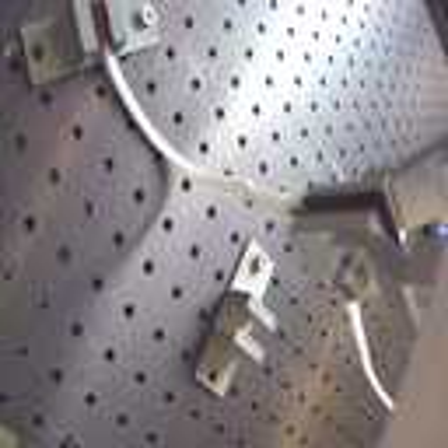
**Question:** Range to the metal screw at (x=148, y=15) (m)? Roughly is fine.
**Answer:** 0.22

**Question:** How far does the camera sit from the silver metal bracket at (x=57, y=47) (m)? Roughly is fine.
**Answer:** 0.19

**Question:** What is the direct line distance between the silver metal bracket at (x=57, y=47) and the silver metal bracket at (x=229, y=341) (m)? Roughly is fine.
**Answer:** 0.18

